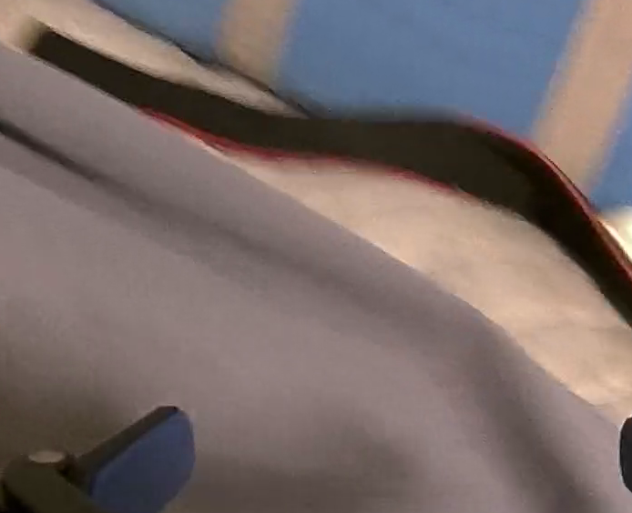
Q1. Could you estimate how far the spot at <35, 488> is from the camera in centimeters? Reply in plain English.
A1. 8.1 cm.

Q2. Depth reading at the spot at <385, 135> in centimeters? Reply in plain English.
A2. Close to 38.2 cm.

Q3. What distance is the spot at <186, 129> from the camera at in centimeters? Reply in plain English.
A3. I'd say 41.1 cm.

Q4. What depth does the camera see the spot at <476, 493> at in centimeters? Reply in plain English.
A4. 22.9 cm, roughly.

Q5. Give the depth of the spot at <301, 83> relative to the camera. (in centimeters) Reply in plain English.
A5. The spot at <301, 83> sits about 44.0 cm away.

Q6. What distance separates the spot at <463, 322> from the camera in centimeters? Reply in plain English.
A6. Roughly 27.5 cm from the viewpoint.

